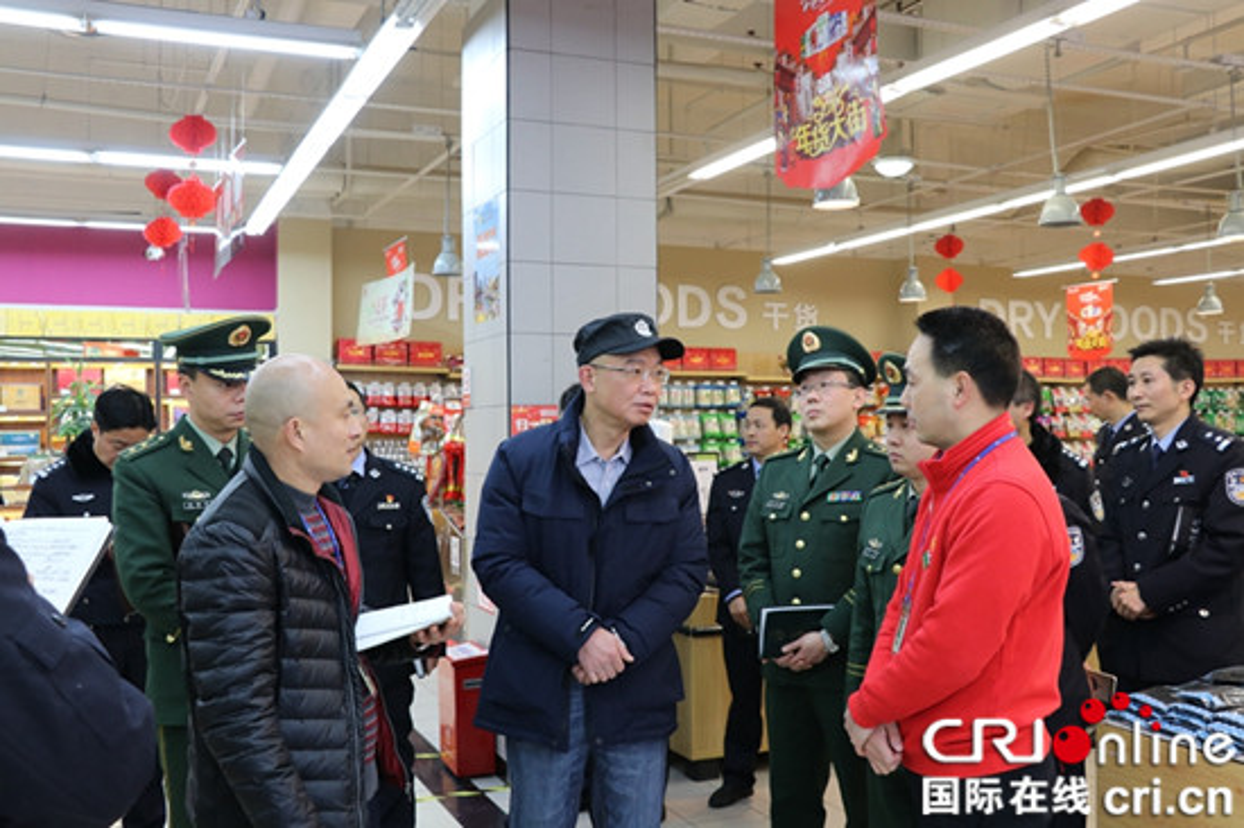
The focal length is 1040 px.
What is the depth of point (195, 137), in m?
6.918
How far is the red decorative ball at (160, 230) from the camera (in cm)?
894.5
